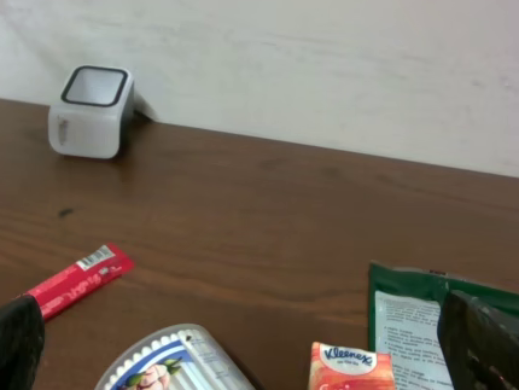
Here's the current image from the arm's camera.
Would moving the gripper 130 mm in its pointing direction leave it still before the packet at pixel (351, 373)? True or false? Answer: false
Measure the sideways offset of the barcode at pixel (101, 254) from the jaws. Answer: Probably 11.6 cm to the left.
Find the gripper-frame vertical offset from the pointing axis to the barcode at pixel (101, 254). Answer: Shift 12.4 cm down.
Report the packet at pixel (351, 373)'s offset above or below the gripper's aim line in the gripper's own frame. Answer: The gripper should go 13.3 cm down.
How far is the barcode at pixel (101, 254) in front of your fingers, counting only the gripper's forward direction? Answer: Still 21.1 cm.
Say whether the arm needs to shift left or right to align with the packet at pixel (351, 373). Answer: right
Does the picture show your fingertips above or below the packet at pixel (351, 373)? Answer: In the picture, the fingertips are above the packet at pixel (351, 373).
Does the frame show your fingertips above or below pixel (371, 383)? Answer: In the frame, the fingertips are above pixel (371, 383).
